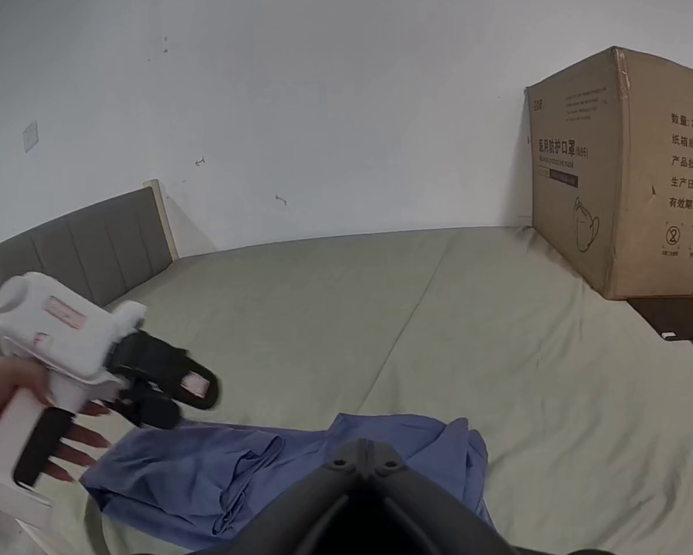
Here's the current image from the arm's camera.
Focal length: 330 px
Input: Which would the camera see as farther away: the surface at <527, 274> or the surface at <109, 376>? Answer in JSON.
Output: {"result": "surface at <527, 274>"}
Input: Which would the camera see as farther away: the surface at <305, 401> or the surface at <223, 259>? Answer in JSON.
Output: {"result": "surface at <223, 259>"}
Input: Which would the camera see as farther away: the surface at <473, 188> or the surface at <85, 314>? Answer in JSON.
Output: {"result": "surface at <473, 188>"}
